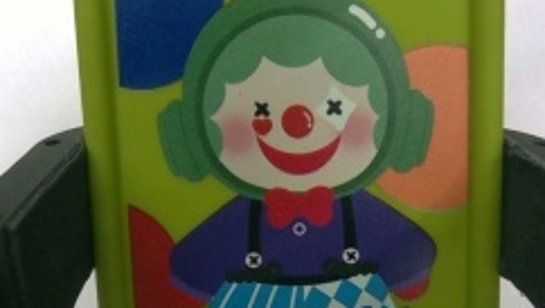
farther of the surface at x=7, y=131 and the surface at x=420, y=237 = surface at x=7, y=131
est. distance the clown at x=296, y=129 to the surface at x=7, y=23 (centimetres) = 19.0
foreground pick, the surface at x=374, y=239 vs the surface at x=7, y=23 = surface at x=374, y=239
the surface at x=255, y=77 depth value (centimetres) = 7.3
the clown at x=296, y=129 depth (from camera) (centimetres) = 7.5
distance the surface at x=435, y=68 to the surface at x=255, y=77 (centimetres) = 2.8
the surface at x=453, y=64 depth value (centimetres) = 7.5
